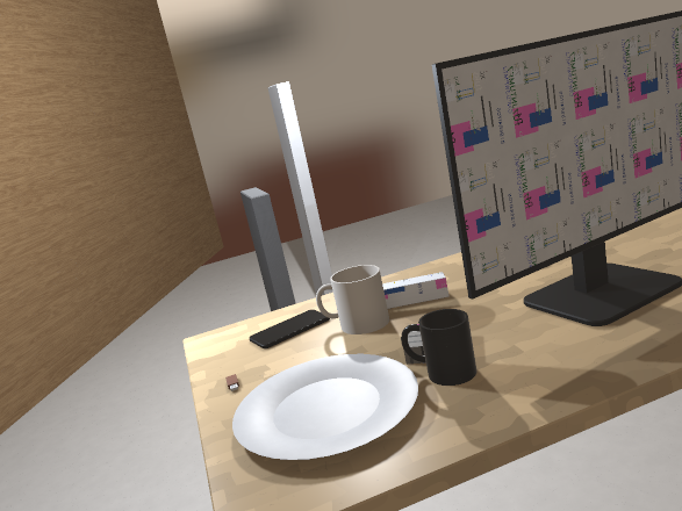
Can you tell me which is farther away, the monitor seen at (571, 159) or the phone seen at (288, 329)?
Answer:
phone
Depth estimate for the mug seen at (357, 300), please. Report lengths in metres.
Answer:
1.016
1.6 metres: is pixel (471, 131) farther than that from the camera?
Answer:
no
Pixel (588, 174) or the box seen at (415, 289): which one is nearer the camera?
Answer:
pixel (588, 174)
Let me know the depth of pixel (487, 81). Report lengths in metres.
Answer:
0.801
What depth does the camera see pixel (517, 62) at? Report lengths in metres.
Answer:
0.821
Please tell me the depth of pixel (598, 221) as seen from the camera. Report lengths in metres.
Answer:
0.953
